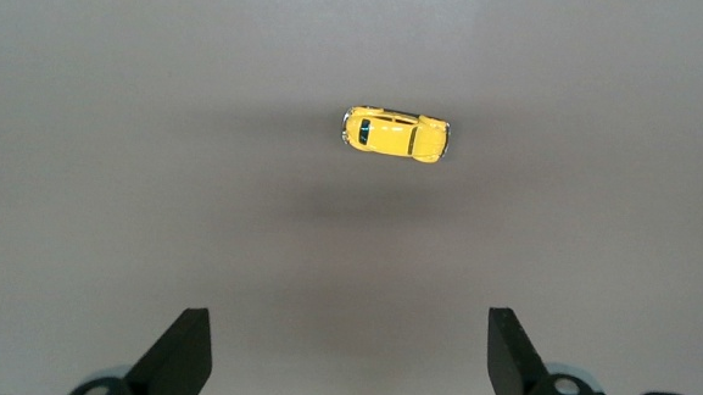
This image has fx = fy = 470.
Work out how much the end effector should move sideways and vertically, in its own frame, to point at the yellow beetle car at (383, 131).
The gripper should go 0.5 in to the right and 1.7 in up.
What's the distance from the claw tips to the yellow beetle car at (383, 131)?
It's 12.8 in.
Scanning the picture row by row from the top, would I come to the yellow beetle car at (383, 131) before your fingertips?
Yes.
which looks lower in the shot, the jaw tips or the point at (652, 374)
In the shot, the point at (652, 374) appears lower than the jaw tips.
